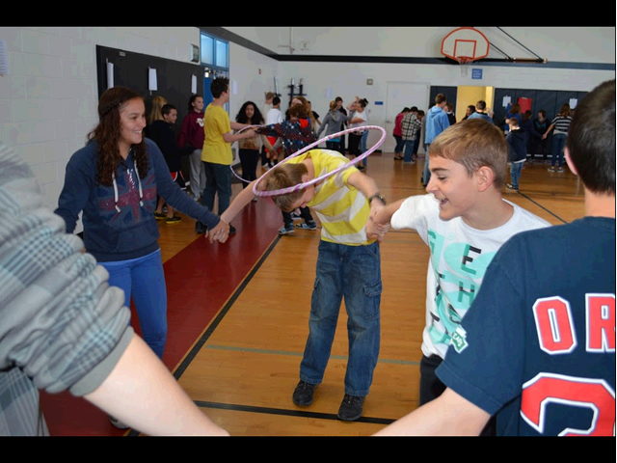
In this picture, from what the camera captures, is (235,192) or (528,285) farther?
(235,192)

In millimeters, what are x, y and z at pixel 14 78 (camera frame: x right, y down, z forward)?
(-2985, -1554, 5449)

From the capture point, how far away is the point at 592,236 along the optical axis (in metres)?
0.94

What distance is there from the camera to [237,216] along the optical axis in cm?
883

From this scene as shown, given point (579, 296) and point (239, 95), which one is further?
point (239, 95)

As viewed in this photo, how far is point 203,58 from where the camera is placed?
11766 mm

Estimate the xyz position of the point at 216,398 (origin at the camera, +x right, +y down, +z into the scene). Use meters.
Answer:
(-0.60, 1.09, 3.49)

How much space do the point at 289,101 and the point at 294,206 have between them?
17636 mm

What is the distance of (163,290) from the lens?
323 cm

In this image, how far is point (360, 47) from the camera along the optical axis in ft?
63.4

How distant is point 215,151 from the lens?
7309 millimetres

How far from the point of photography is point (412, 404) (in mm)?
3498

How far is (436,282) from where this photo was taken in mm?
2240

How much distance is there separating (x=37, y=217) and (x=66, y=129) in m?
6.40

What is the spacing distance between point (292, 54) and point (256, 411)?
58.3ft

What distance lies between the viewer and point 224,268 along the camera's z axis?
20.1 ft

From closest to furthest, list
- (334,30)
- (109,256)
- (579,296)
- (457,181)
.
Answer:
(579,296) → (457,181) → (109,256) → (334,30)

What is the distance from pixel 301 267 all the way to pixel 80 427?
11.2ft

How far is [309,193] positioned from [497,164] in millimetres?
1298

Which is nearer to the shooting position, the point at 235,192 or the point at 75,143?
the point at 75,143

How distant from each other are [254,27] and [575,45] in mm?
11152

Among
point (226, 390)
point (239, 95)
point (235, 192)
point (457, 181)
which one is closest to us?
point (457, 181)

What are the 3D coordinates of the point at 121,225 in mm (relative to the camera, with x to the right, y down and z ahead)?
(-1043, -35, 2996)
